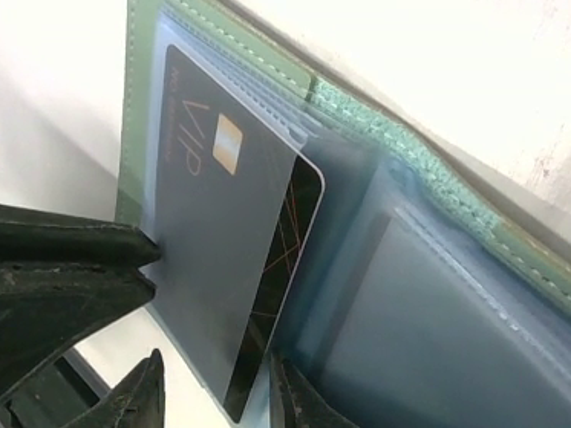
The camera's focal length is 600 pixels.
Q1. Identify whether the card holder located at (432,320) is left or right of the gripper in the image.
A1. Right.

